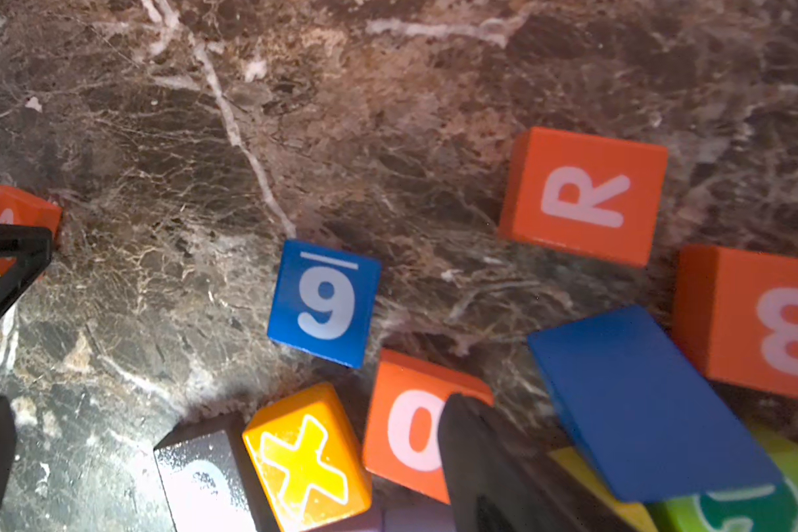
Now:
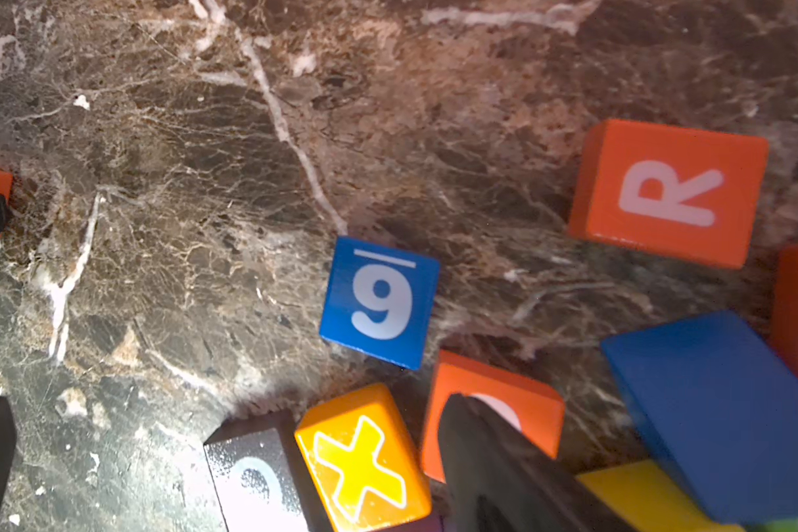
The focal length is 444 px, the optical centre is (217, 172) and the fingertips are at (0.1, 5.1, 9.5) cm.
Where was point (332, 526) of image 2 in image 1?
[278, 525]
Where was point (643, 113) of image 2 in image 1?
[565, 122]
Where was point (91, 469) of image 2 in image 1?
[41, 479]
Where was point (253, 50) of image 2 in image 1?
[206, 55]
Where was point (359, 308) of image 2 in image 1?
[305, 309]
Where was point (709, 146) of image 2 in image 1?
[619, 154]
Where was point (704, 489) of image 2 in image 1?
[613, 472]
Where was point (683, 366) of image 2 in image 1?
[598, 358]
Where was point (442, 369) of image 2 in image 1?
[383, 367]
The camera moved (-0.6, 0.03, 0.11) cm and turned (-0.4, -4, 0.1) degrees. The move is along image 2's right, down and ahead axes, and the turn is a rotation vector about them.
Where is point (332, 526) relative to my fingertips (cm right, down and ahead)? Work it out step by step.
In image 1: (278, 525)
Lens distortion: small
Without the rotation = (278, 525) rotated by (0.4, 4, -0.1) degrees = (310, 524)
Parallax in x = 310 - 332 = -22 px
Pixels from centre = 310 - 217 = 93 px
Depth = (focal length × move right - pixels from centre × move ahead) / parallax = (444 × (-0.6) - 93 × 0.11) / (-22) = (-266.4 - 10.23) / (-22) = -276.63 / (-22) = 12.6 cm
Right of the camera ≈ 3.3 cm
Down from the camera ≈ 9.4 cm
Offset = (right, down, depth) - fingertips = (3.3, 9.4, 12.6) - (0.1, 5.1, 9.5) = (3.2, 4.3, 3.1) cm
If I closed now, would that point be between the fingertips? no
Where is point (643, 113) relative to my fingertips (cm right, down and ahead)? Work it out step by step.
In image 1: (565, 122)
Lens distortion: small
Without the rotation = (565, 122) rotated by (0.4, 4, -0.1) degrees = (618, 115)
Parallax in x = 618 - 643 = -25 px
Pixels from centre = 618 - 217 = 401 px
Depth = (focal length × move right - pixels from centre × move ahead) / parallax = (444 × (-0.6) - 401 × 0.11) / (-25) = (-266.4 - 44.11) / (-25) = -310.51 / (-25) = 12.4 cm
Right of the camera = (x - centre x) × depth / focal length = (643 - 217) × 12.4 / 444 = 11.9 cm
Down from the camera = (y - centre y) × depth / focal length = (113 - 172) × 12.4 / 444 = -1.6 cm
Offset = (right, down, depth) - fingertips = (11.9, -1.6, 12.4) - (0.1, 5.1, 9.5) = (11.8, -6.7, 2.9) cm
If I closed now, would that point be between the fingertips? no
